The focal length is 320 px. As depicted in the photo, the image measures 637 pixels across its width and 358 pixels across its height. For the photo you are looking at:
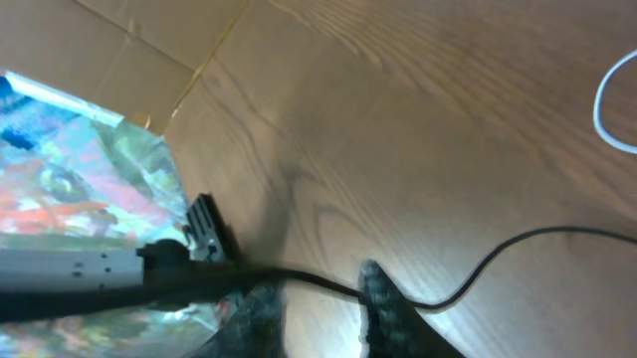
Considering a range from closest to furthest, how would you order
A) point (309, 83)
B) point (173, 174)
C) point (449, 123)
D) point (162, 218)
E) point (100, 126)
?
point (449, 123), point (309, 83), point (100, 126), point (173, 174), point (162, 218)

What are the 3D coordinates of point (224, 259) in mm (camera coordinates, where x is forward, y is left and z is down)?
(528, 149, 134)

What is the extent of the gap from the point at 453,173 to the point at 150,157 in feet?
2.87

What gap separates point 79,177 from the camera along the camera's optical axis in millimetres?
885

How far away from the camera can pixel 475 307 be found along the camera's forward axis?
0.31 metres

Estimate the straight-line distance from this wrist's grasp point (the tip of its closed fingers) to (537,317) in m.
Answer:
0.28

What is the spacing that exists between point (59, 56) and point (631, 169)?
3.146ft

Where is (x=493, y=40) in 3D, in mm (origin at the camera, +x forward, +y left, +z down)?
(380, -211, -163)

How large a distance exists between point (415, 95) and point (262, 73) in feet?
1.19

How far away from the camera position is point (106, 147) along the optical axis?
2.864ft

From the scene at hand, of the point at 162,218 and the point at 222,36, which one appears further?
the point at 162,218

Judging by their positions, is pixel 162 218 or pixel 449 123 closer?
pixel 449 123

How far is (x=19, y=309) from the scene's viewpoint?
225 mm

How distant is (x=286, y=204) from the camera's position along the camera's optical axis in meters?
0.52

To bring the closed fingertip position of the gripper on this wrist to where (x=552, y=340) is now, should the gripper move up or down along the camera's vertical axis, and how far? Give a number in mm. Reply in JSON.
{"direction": "down", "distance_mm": 104}

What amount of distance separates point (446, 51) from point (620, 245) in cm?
27.9

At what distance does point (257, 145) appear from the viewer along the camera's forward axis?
610 mm

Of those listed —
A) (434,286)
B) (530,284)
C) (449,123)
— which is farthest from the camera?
(449,123)

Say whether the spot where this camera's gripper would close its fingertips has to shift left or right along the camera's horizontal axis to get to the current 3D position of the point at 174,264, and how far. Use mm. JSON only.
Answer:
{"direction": "left", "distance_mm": 192}

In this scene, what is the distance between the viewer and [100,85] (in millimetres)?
763

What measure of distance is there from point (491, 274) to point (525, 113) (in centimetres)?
17.1

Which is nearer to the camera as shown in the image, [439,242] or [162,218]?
[439,242]

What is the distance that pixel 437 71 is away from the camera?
0.41m

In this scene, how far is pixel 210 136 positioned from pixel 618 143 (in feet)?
2.22

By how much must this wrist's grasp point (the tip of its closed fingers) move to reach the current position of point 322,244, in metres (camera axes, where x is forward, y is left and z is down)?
(0.355, -0.011, 0.058)

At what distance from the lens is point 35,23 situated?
0.64m

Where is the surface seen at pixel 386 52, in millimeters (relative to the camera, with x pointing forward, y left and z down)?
(478, -106, -186)
